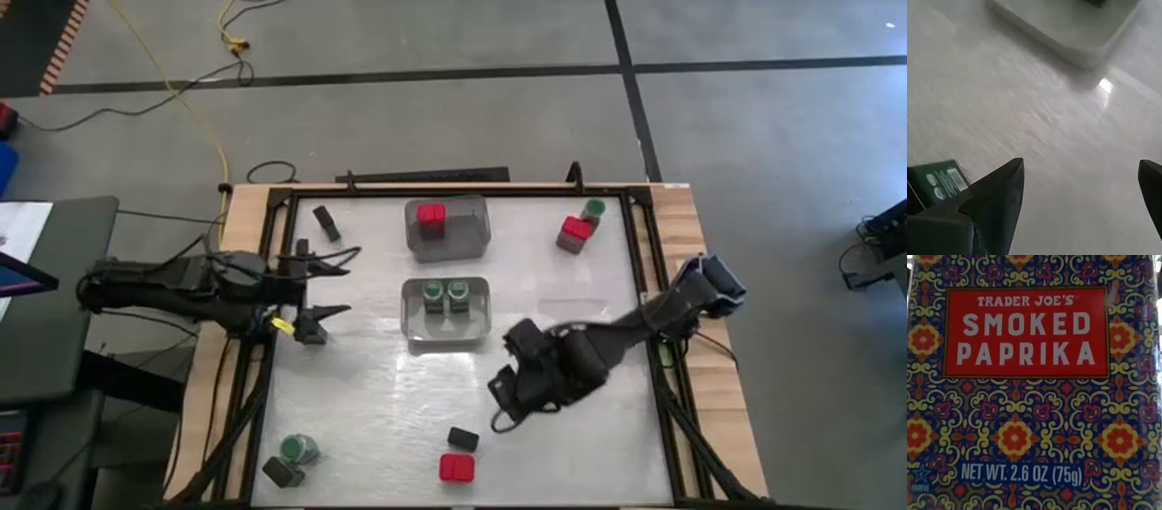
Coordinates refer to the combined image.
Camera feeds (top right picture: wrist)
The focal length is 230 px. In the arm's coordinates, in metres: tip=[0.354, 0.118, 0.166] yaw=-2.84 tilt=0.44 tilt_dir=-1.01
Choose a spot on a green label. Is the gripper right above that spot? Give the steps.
Green label: pixel (928, 186)
Spot straight below the gripper: (1085, 152)
Error right in the image ~ -0.151 m
Error up in the image ~ -0.032 m
Image right, in the arm's axes = (cos(yaw), sin(yaw)) = (cos(-2.84), sin(-2.84)) = (-0.955, -0.297)
Image up, in the arm's axes = (-sin(yaw), cos(yaw)) = (0.297, -0.955)
Move = error right * image right + error up * image up = -0.151 * (-0.955, -0.297) + (-0.032) * (0.297, -0.955) = (0.135, 0.075) m
Goal = tip + move = (0.354, 0.118) + (0.135, 0.075) = (0.489, 0.193) m
Distance to move = sqrt(0.135**2 + 0.075**2) = 0.154 m
Lined up (within 0.02 m)? 0.154 >= 0.02, so no
